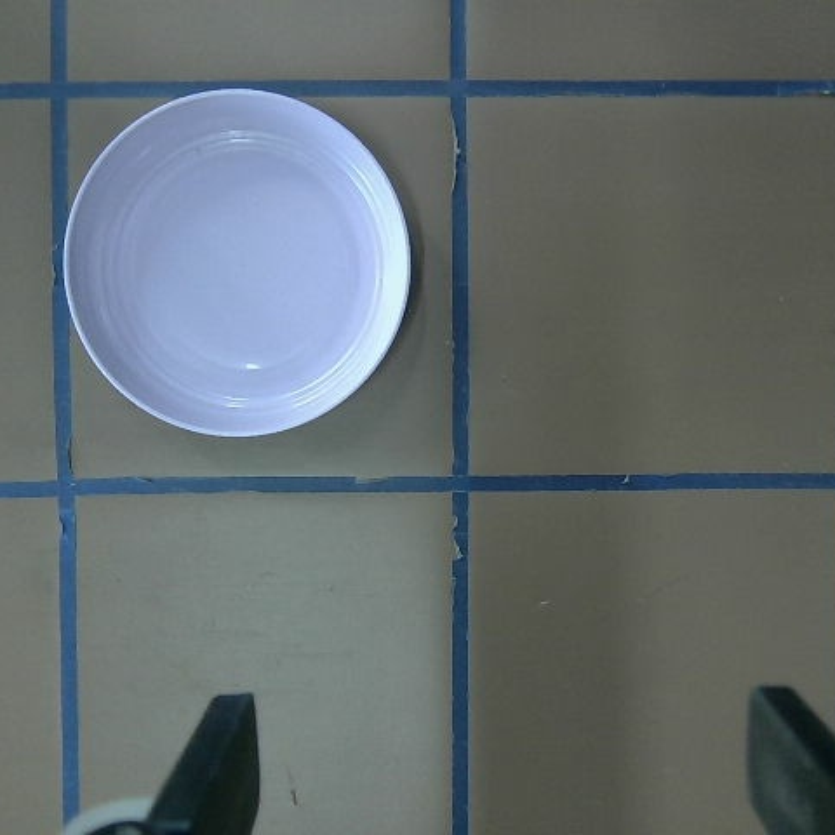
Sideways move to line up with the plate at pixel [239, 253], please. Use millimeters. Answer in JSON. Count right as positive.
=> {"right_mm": -134}
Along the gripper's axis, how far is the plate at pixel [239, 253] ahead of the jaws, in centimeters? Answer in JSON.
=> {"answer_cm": 34.8}
